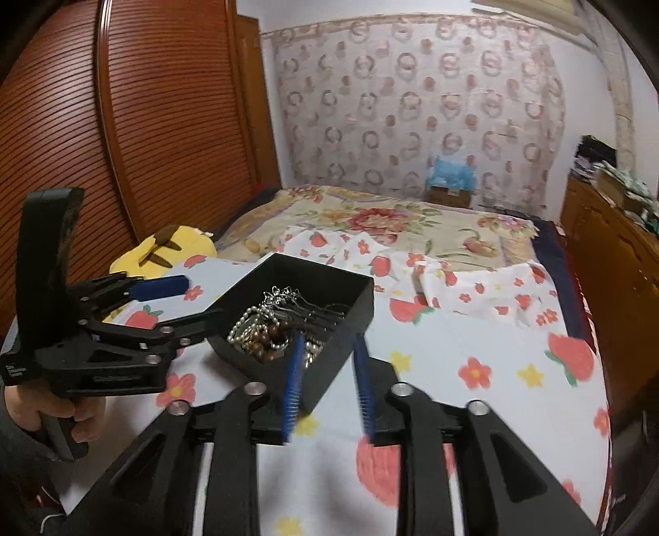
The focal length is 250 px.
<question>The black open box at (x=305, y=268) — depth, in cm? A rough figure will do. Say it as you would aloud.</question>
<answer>twenty-eight centimetres</answer>
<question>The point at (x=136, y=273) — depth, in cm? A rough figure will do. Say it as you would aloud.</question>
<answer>fifty-four centimetres</answer>
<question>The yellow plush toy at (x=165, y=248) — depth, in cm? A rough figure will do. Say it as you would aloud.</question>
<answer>sixty-three centimetres</answer>
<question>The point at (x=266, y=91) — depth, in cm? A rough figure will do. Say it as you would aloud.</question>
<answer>one hundred seventy-two centimetres</answer>
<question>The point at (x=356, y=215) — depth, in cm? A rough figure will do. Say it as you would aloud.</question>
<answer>one hundred seventeen centimetres</answer>
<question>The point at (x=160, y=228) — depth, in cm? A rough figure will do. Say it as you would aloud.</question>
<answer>eighty-one centimetres</answer>
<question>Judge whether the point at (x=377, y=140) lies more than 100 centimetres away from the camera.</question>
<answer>yep</answer>
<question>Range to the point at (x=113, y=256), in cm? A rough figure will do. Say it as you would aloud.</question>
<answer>sixty-seven centimetres</answer>
